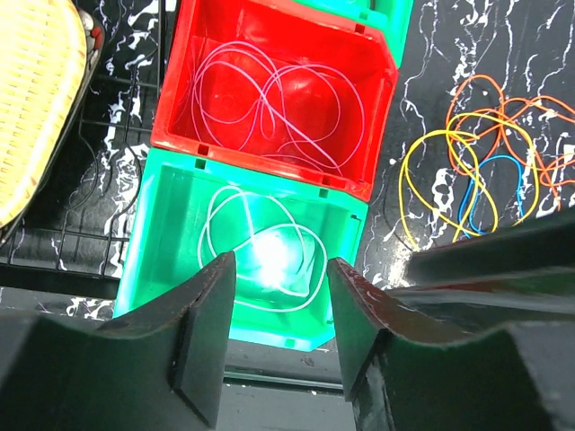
(1) By how much, and which way, is the red bin at [181, 81] off to the side of the gripper (centimetres)?
Solution: left by 7.1
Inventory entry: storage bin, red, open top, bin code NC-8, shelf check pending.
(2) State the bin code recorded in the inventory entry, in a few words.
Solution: Bin code NC-8
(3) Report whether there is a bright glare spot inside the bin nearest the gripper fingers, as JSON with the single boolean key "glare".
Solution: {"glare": true}
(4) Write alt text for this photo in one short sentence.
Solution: A dark gripper reaches over open red and green bins holding thin pale loops, with colourful bands lying on a black marbled surface.
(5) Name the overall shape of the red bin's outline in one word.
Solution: Rectangular
